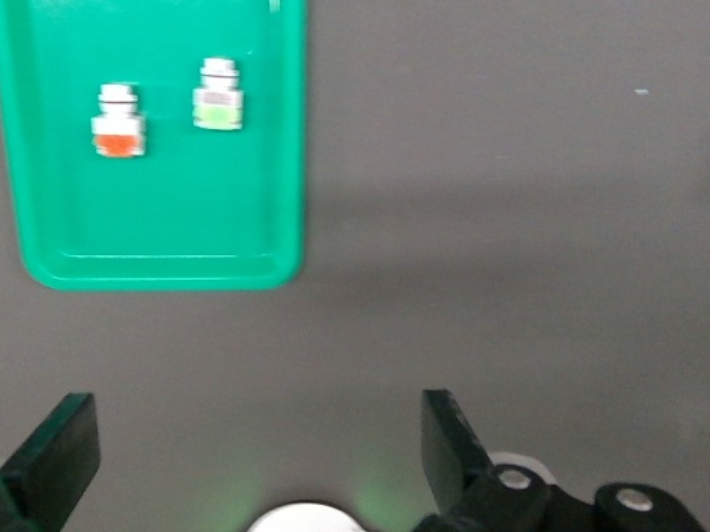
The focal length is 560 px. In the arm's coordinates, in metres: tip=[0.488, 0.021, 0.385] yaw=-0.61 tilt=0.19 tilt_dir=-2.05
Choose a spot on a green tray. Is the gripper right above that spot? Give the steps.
Green tray: at (164, 212)
Where the gripper would land: (275, 177)
Offset right in the image ~ -0.111 m
Offset up in the image ~ -0.035 m
Image right, in the arm's axes = (cos(yaw), sin(yaw)) = (cos(-0.61), sin(-0.61)) = (0.820, -0.573)
Image up, in the arm's axes = (-sin(yaw), cos(yaw)) = (0.573, 0.820)
Move = offset right * image right + offset up * image up = -0.111 * (0.820, -0.573) + (-0.035) * (0.573, 0.820) = (-0.111, 0.035) m
Goal = tip + move = (0.488, 0.021) + (-0.111, 0.035) = (0.377, 0.056) m
Length of the move = sqrt((-0.111)**2 + 0.035**2) = 0.116 m
Lined up (within 0.02 m)? 0.116 >= 0.02, so no
